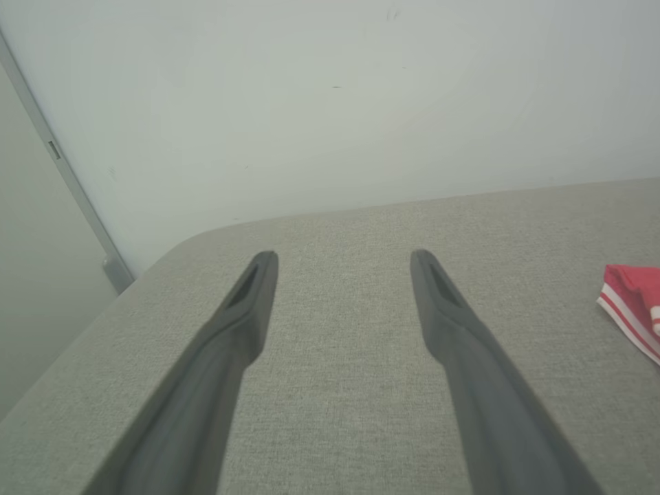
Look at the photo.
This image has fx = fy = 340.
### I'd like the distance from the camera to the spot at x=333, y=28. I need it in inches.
Around 21.2 inches.

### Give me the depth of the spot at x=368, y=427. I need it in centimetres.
Around 21.3 centimetres.

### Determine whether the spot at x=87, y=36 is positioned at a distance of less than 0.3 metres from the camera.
No.

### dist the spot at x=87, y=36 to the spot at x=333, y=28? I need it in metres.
Around 0.453 metres.

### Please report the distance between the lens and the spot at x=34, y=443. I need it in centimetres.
Around 27.4 centimetres.

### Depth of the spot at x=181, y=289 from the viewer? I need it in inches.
Around 16.2 inches.

